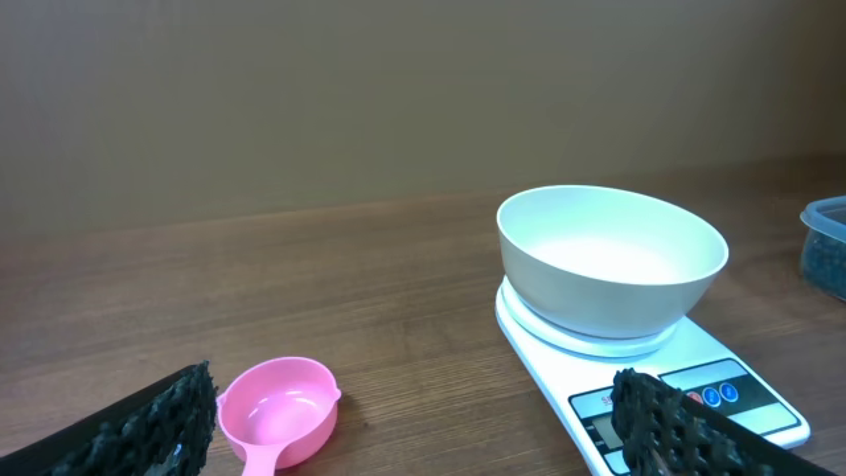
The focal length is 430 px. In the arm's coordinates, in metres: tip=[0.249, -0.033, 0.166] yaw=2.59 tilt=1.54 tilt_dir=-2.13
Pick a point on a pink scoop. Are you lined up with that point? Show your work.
Pink scoop: pixel (278, 403)
Going straight down, the gripper lands: below the image
Gap right in the image ≈ -0.105 m
Gap up in the image ≈ 0.143 m
Image right, in the arm's axes = (cos(yaw), sin(yaw)) = (cos(2.59), sin(2.59)) = (-0.852, 0.524)
Image up, in the arm's axes = (-sin(yaw), cos(yaw)) = (-0.524, -0.852)
Move = gap right × image right + gap up × image up = -0.105 × (-0.852, 0.524) + 0.143 × (-0.524, -0.852) = (0.015, -0.177) m
Target = tip + move = (0.249, -0.033) + (0.015, -0.177) = (0.264, -0.210) m
Distance to move = √(0.015² + (-0.177)²) = 0.178 m
Lined up (within 0.02 m)? 0.178 ≥ 0.02, so no
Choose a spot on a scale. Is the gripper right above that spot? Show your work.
Scale: pixel (574, 361)
Going straight down, the gripper lands: below the image
Gap right in the image ≈ 0.108 m
Gap up in the image ≈ 0.166 m
Image right, in the arm's axes = (cos(yaw), sin(yaw)) = (cos(2.59), sin(2.59)) = (-0.852, 0.524)
Image up, in the arm's axes = (-sin(yaw), cos(yaw)) = (-0.524, -0.852)
Move = gap right × image right + gap up × image up = 0.108 × (-0.852, 0.524) + 0.166 × (-0.524, -0.852) = (-0.179, -0.085) m
Target = tip + move = (0.249, -0.033) + (-0.179, -0.085) = (0.070, -0.118) m
Distance to move = √((-0.179)² + (-0.085)²) = 0.198 m
Lined up (within 0.02 m)? 0.198 ≥ 0.02, so no
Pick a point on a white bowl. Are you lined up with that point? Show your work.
White bowl: pixel (615, 258)
Going straight down, the gripper lands: below the image
Gap right in the image ≈ 0.176 m
Gap up in the image ≈ 0.274 m
Image right, in the arm's axes = (cos(yaw), sin(yaw)) = (cos(2.59), sin(2.59)) = (-0.852, 0.524)
Image up, in the arm's axes = (-sin(yaw), cos(yaw)) = (-0.524, -0.852)
Move = gap right × image right + gap up × image up = 0.176 × (-0.852, 0.524) + 0.274 × (-0.524, -0.852) = (-0.294, -0.141) m
Target = tip + move = (0.249, -0.033) + (-0.294, -0.141) = (-0.045, -0.174) m
Distance to move = √((-0.294)² + (-0.141)²) = 0.326 m
Lined up (within 0.02 m)? 0.326 ≥ 0.02, so no
